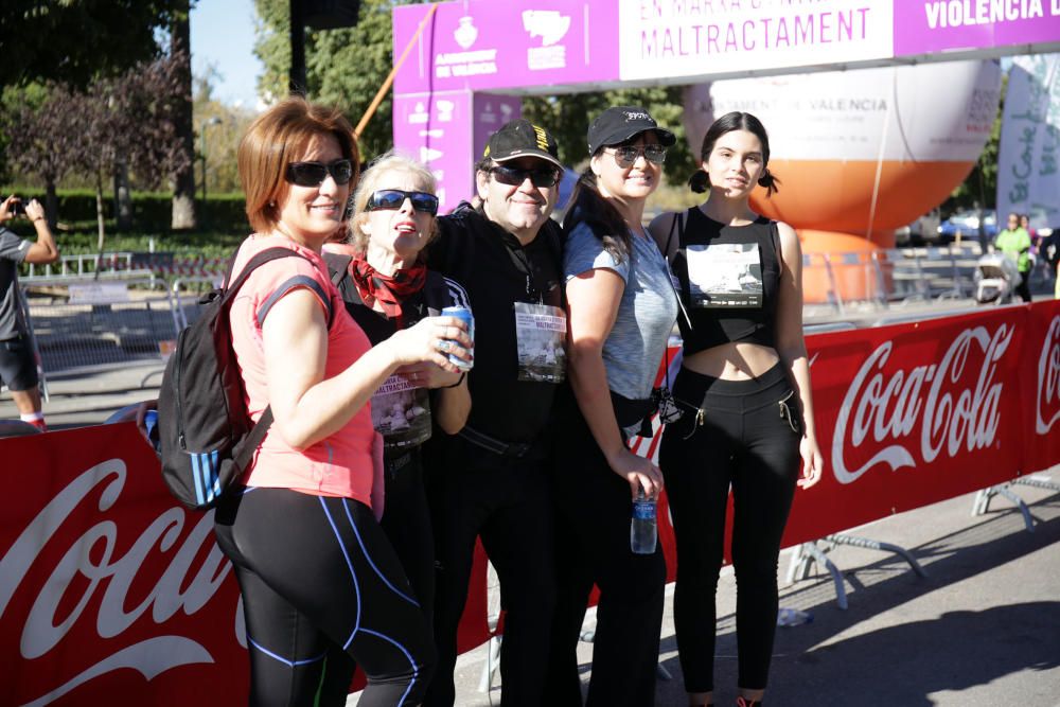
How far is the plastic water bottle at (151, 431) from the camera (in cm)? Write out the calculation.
Endpoints: (154, 409), (155, 452)
Physical span ≈ 10.3 cm
Apparent span = √((155 − 154)² + (452 − 409)²) = 43 px
Focal length ≈ 1150 px
Depth = focal length × physical span ÷ apparent span = 1150 × 10.3 ÷ 43 = 275.5 cm
